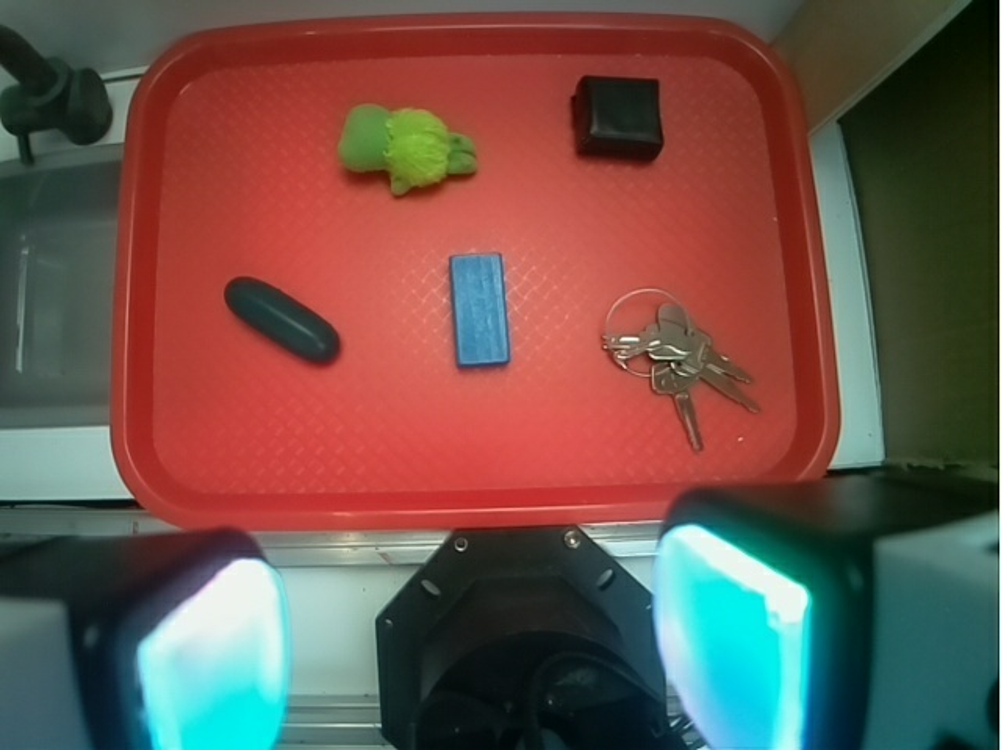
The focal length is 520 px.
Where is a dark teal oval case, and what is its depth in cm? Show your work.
Pixel: (283, 321)
Endpoints: (227, 284), (337, 354)
Span in the image = √((337 − 227)² + (354 − 284)²) = 130 px
Physical span ≈ 7.3 cm
Distance = focal length × physical span / span in the image = 520 × 7.3 / 130 = 29.2 cm
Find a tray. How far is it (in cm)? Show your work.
Pixel: (174, 453)
Endpoints: (116, 280), (821, 264)
Span in the image = √((821 − 116)² + (280 − 264)²) = 705 px
Physical span ≈ 40.7 cm
Distance = focal length × physical span / span in the image = 520 × 40.7 / 705 = 30.0 cm
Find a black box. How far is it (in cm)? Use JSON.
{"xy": [618, 117], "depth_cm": 28.7}
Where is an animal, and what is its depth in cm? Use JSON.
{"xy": [404, 144], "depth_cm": 27.9}
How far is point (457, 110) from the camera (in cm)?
30.9
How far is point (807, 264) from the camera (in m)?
0.288
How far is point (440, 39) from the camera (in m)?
0.306
